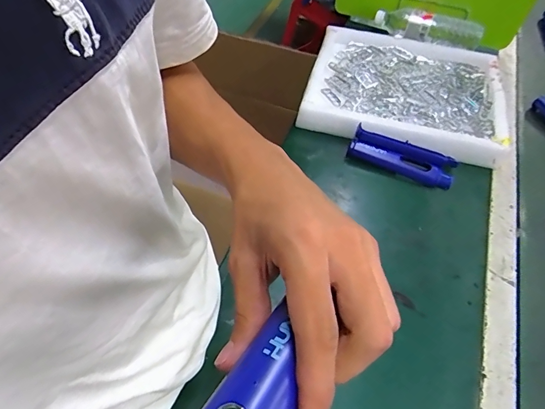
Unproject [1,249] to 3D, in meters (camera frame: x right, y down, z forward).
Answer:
(-0.126, 0.021, 0.170)

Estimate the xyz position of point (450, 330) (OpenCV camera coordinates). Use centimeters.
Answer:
(22.8, 16.2, 49.5)

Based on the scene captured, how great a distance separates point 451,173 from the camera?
645 millimetres

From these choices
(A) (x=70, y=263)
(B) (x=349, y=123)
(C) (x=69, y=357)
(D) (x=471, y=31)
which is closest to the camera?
(A) (x=70, y=263)

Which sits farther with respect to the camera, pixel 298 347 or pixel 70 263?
pixel 70 263

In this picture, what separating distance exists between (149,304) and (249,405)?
0.463 ft

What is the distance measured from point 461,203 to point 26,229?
61.4cm

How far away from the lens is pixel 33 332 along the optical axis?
0.205 meters

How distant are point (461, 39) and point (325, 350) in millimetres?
899

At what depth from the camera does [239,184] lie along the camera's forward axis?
0.229m

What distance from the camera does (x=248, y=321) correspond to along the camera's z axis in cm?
19.3

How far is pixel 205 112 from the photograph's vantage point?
0.965ft

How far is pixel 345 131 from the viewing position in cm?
66.2

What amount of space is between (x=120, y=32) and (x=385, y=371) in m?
0.444

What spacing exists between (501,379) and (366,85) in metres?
0.521

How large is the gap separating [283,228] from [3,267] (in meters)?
0.135

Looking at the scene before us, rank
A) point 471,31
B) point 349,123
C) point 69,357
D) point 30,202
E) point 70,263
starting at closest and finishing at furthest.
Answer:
point 30,202, point 70,263, point 69,357, point 349,123, point 471,31

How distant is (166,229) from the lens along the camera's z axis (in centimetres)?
27.6

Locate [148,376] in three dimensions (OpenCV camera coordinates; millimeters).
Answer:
(-95, 132, 286)

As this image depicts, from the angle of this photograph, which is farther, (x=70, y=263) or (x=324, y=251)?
(x=70, y=263)

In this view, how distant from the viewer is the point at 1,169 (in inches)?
5.99

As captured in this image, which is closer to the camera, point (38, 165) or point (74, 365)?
point (38, 165)

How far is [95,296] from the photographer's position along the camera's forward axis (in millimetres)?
227
